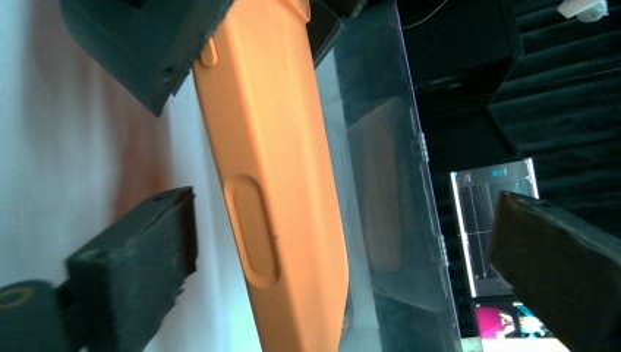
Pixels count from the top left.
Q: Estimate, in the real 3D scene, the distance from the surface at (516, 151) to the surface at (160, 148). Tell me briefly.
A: Straight line: 166.9 cm.
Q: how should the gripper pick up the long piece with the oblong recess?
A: close gently across its narrow sides
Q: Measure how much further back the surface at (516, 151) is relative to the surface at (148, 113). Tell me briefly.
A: By about 132.8 cm.
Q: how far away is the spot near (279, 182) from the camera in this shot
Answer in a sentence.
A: The depth is 6.3 cm.
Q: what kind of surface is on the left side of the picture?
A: it's a plain, pale, flat surface, like a white tabletop.
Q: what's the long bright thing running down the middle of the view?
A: it's a smooth orange piece that looks like plastic, with a rounded oblong recess in it, but i can't tell exactly what it's for.
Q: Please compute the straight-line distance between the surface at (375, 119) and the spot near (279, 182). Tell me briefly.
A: Straight line: 29.7 cm.
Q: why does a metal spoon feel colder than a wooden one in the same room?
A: metal conducts heat away from your hand faster than wood does.
